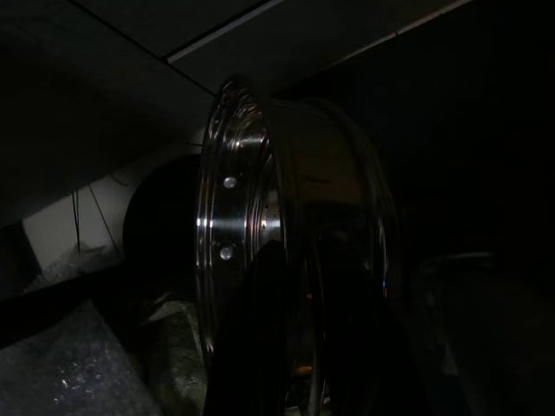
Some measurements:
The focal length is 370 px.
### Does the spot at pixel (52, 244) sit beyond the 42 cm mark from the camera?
yes

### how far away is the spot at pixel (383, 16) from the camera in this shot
46.3 cm

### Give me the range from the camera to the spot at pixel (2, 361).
30.1 cm

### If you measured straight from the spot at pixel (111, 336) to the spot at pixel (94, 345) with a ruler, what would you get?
1.8 cm

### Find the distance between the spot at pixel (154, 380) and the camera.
39.0 cm

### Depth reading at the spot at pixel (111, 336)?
35.4 cm

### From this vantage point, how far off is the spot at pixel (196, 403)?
39.1 cm

